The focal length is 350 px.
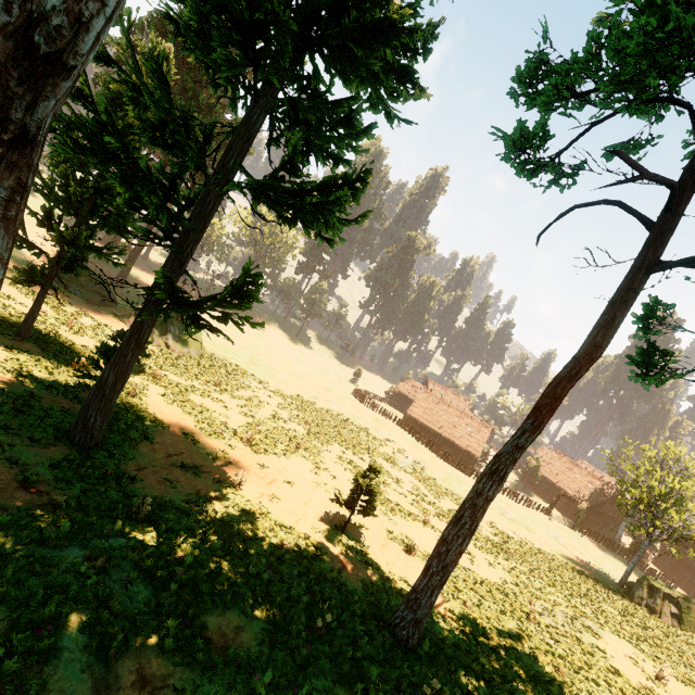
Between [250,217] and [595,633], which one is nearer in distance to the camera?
[595,633]

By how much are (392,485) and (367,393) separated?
1355 inches

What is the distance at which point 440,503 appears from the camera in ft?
99.6

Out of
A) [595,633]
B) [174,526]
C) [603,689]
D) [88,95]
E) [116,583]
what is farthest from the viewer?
[595,633]

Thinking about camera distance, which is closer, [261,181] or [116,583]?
[116,583]

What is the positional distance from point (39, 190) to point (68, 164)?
2627 millimetres

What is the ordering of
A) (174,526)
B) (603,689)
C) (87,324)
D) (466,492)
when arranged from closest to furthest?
(174,526) < (603,689) < (87,324) < (466,492)

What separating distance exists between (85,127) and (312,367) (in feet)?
179

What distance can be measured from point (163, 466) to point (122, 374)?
4.55 metres

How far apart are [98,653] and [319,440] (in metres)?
22.7

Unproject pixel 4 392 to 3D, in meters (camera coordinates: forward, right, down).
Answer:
(12.76, -12.58, 1.65)

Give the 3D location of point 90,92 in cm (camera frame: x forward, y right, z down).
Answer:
(937, -692, -686)

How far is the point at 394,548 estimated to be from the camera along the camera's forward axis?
17.0 meters

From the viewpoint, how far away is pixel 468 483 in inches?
1582

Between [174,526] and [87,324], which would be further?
[87,324]

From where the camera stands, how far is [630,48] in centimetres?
629

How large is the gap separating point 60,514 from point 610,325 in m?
15.6

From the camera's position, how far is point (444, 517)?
25.5 metres

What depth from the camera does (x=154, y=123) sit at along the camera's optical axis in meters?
13.3

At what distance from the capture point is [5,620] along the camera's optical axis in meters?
5.40

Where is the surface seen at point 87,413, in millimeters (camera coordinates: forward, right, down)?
(12195, -9127, 2306)

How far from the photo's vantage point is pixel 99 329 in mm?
27453

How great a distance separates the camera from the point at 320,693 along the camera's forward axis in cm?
718
